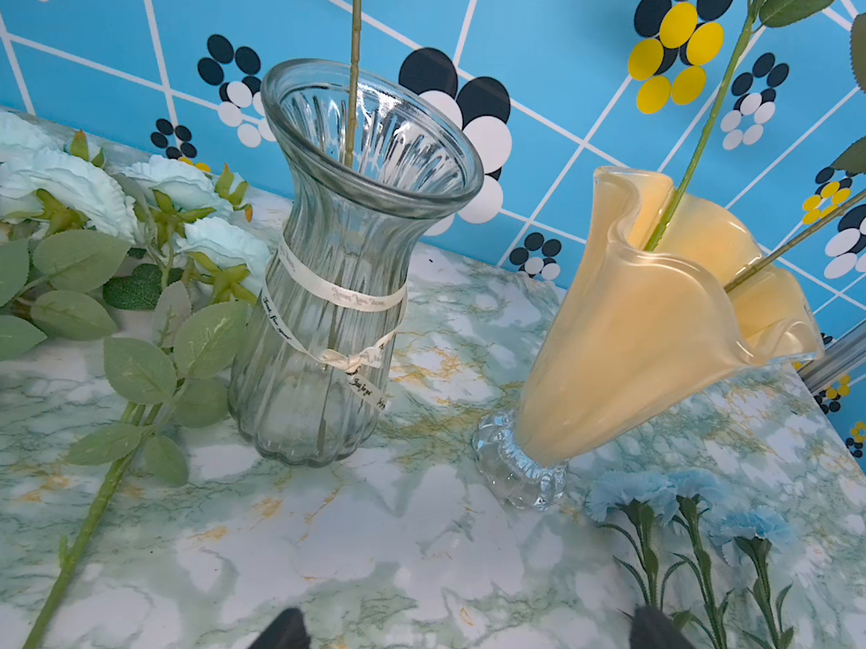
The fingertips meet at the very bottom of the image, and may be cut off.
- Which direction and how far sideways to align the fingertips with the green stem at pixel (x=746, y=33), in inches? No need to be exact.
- Best guess: 7 in right.
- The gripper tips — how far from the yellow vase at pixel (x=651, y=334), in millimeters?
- Approximately 190 mm.
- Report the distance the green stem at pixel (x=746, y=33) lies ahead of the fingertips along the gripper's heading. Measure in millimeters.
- Close to 296 mm.
